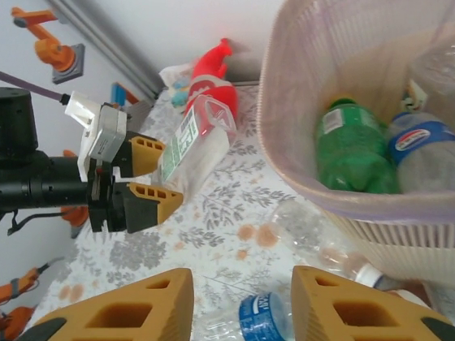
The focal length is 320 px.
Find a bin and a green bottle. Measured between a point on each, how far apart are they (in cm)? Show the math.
Bin: pixel (280, 135), depth: about 24.5 cm
Green bottle: pixel (349, 147), depth: about 26.2 cm
Gap in the image plane: about 5.9 cm
Depth gap = 26.2 - 24.5 = 1.7 cm
Straight-line distance = sqrt(gap in the image plane^2 + depth gap^2) = sqrt(5.9^2 + 1.7^2) = 6.1 cm
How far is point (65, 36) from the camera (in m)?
0.76
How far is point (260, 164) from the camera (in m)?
0.60
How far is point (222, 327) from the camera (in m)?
0.48
